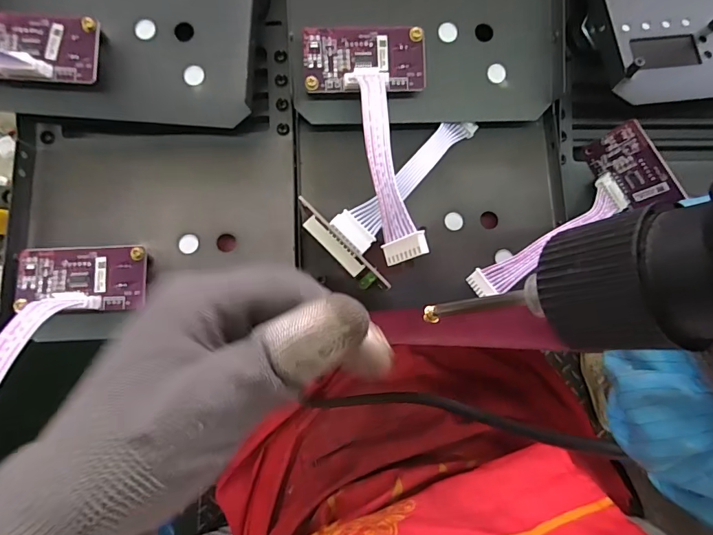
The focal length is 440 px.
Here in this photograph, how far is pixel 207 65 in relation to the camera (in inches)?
9.44

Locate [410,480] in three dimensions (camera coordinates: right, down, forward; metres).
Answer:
(0.035, 0.138, 0.289)

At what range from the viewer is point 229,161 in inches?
10.07

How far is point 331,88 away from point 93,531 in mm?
210

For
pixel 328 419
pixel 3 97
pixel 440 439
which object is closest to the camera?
pixel 3 97

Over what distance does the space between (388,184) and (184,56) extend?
0.144 meters

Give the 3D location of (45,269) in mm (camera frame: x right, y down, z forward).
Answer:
(-162, 1, 233)

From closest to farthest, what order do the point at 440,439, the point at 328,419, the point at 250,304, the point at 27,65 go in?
1. the point at 250,304
2. the point at 27,65
3. the point at 440,439
4. the point at 328,419

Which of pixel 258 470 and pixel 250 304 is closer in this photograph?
pixel 250 304

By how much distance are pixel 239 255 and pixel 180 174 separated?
0.060 m

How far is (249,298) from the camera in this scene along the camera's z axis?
157 millimetres

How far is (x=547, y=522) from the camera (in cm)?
22.8

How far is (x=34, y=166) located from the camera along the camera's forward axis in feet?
0.836

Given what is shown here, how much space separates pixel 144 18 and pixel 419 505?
32.2 centimetres

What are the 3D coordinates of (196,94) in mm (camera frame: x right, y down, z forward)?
(-87, -94, 240)

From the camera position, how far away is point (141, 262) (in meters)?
0.234

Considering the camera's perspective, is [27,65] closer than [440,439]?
Yes

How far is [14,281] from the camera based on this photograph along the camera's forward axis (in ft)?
0.762

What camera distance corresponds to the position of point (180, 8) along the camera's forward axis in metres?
0.239

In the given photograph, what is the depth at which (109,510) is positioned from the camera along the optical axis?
0.130m

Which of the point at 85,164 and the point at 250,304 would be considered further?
the point at 85,164

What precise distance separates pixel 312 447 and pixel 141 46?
0.295 m
